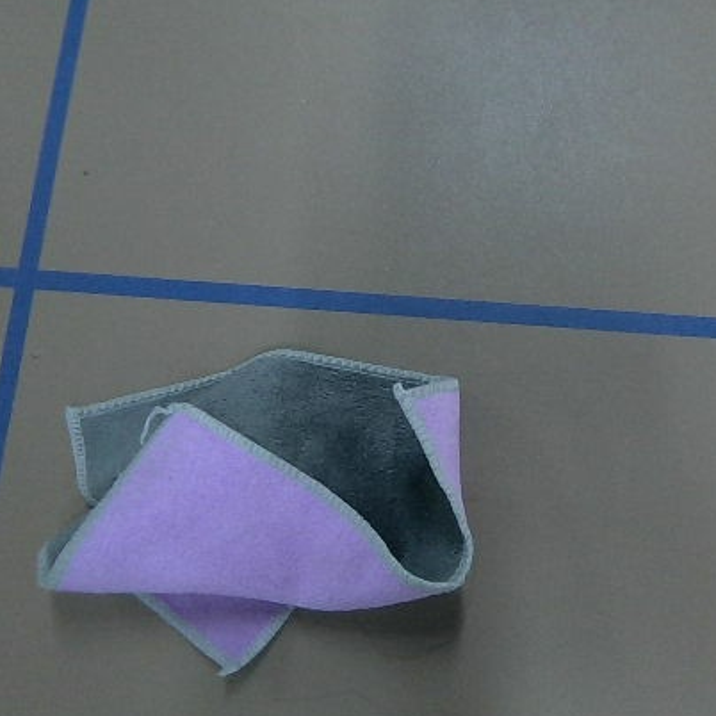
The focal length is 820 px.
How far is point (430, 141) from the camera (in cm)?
41.4
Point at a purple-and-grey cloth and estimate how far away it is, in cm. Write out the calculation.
Location: (259, 490)
Edges: (39, 572), (459, 453)
Size in the image = sqrt((459 - 39)**2 + (572 - 453)**2) = 437 px
Real size ~ 18.7 cm
Distance from the camera = focal length * real size / size in the image = 820 * 18.7 / 437 = 35.1 cm
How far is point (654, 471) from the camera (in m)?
0.381
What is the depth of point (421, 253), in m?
0.404
